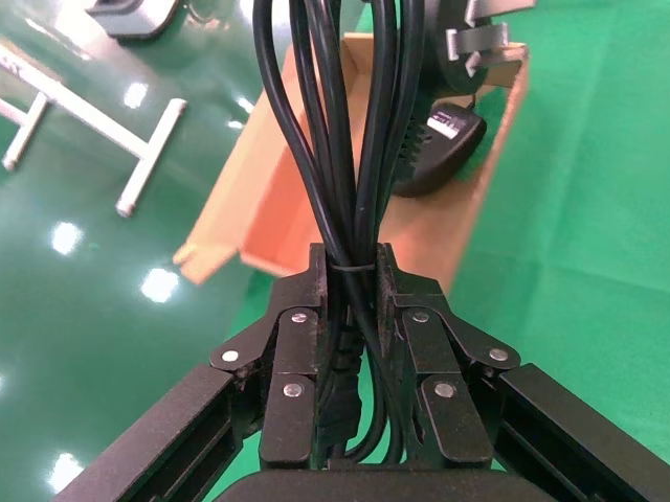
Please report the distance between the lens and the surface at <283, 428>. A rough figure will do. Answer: 0.09 m.
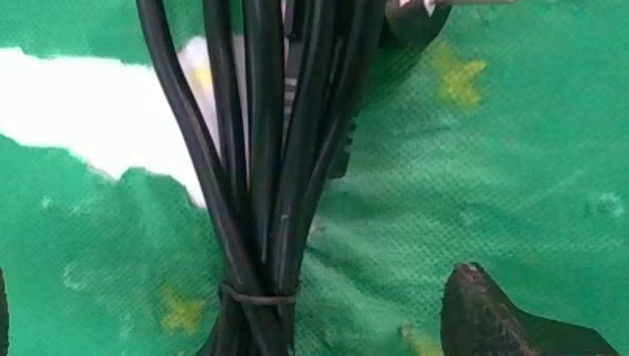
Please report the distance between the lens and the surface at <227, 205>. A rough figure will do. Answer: 0.15 m.
